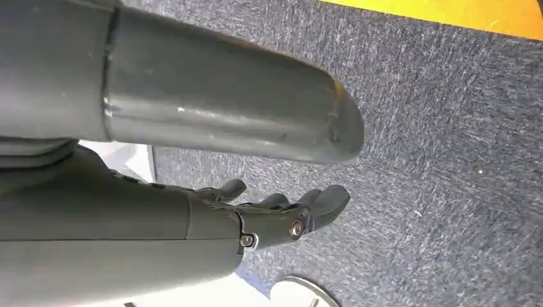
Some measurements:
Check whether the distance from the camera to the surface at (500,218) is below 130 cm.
yes
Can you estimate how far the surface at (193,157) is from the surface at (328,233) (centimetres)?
57.9 cm
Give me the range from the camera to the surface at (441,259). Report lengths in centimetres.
65.6 cm
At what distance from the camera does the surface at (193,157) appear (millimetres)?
1074 mm
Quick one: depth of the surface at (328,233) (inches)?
32.6 in
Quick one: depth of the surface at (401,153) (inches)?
23.9 in
